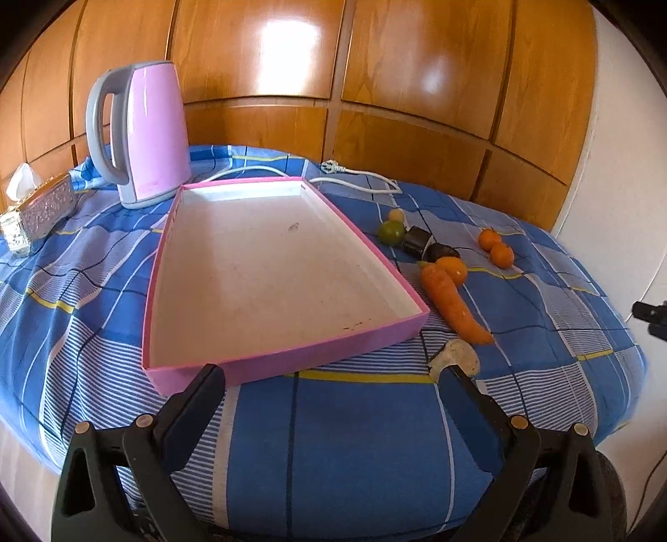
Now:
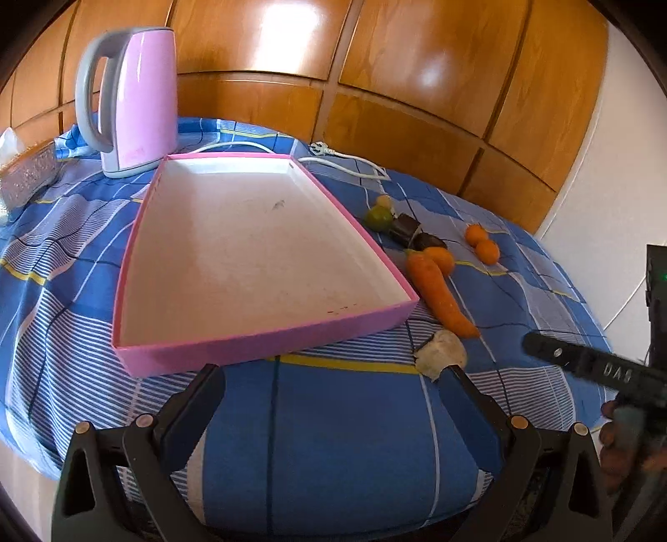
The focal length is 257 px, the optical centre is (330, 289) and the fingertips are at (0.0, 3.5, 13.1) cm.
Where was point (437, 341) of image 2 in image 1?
[449, 350]
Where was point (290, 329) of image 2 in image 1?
[308, 347]
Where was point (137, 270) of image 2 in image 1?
[162, 298]
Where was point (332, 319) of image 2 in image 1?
[348, 334]
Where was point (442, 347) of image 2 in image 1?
[454, 355]
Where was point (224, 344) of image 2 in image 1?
[245, 362]
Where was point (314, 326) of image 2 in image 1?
[330, 343]
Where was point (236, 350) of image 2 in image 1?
[257, 367]
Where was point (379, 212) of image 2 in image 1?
[392, 226]
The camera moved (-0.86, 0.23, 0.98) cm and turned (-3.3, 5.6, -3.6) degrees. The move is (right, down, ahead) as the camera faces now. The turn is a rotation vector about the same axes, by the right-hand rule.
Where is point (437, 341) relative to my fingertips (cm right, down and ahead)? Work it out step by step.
In image 1: (449, 350)
Lens distortion: too large to triangulate
Depth by eye ≈ 15.3 cm
Right of the camera ≈ 6.9 cm
Down from the camera ≈ 3.4 cm
Offset = (right, down, depth) − fingertips = (6.9, 3.4, 15.3) − (0.0, 3.5, 13.1) = (6.9, -0.1, 2.2) cm
Between the fingers? no
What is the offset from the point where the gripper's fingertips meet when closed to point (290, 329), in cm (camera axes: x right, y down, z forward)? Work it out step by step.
In image 1: (308, 347)
Lens distortion: too large to triangulate
Depth by eye ≈ 12.9 cm
Right of the camera = (x − centre x) × depth ÷ focal length = (290 − 330) × 12.9 ÷ 257 = -2.0 cm
Down from the camera = (y − centre y) × depth ÷ focal length = (329 − 289) × 12.9 ÷ 257 = 2.0 cm
Offset = (right, down, depth) − fingertips = (-2.0, 2.0, 12.9) − (0.0, 3.5, 13.1) = (-2.0, -1.5, -0.2) cm
Between the fingers? maybe
